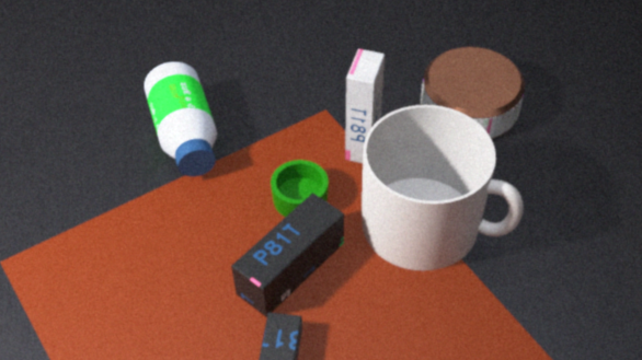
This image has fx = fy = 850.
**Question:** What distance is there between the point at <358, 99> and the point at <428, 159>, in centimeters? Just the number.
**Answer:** 7.5

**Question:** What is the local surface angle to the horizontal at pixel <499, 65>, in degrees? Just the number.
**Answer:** 0

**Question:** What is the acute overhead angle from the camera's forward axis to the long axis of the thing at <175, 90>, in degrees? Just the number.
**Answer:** 17

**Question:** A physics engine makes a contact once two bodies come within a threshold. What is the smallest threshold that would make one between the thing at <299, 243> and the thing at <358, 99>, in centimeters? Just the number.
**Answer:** 7.1

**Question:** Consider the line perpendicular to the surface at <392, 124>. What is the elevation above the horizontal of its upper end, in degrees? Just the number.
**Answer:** 0

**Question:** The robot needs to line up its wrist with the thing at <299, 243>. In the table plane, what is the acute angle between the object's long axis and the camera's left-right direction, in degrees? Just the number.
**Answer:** 49

